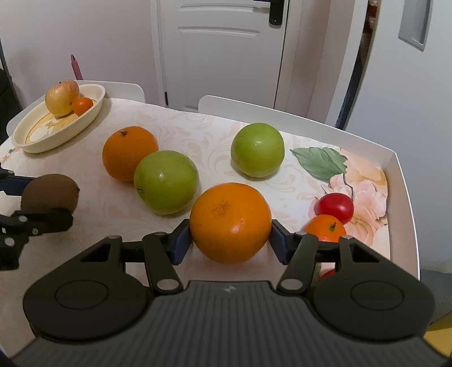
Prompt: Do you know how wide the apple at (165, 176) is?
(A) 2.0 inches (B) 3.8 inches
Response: (A)

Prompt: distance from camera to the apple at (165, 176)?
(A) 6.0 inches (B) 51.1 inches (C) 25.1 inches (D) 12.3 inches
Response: (A)

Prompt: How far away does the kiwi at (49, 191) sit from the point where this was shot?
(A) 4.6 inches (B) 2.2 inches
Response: (A)

